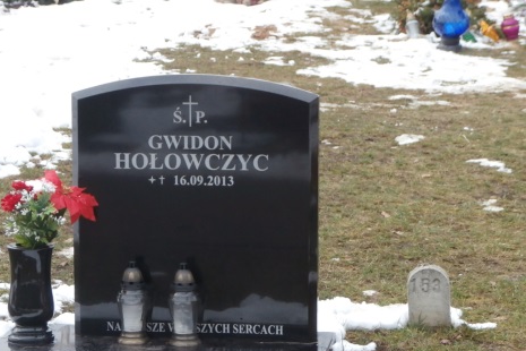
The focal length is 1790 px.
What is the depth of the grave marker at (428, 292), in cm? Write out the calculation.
Opposite edges: (429, 264), (430, 327)
Actual span across the line of sight ≈ 19.4 cm
Apparent span = √((430 − 429)² + (327 − 264)²) = 63 px
Depth = focal length × actual span ÷ apparent span = 1790 × 19.4 ÷ 63 = 551.2 cm
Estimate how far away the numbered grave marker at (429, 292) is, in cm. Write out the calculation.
Opposite edges: (429, 264), (429, 327)
Actual span across the line of sight ≈ 19.2 cm
Apparent span = 327 − 264 = 63 px
Depth = focal length × actual span ÷ apparent span = 1790 × 19.2 ÷ 63 = 545.5 cm
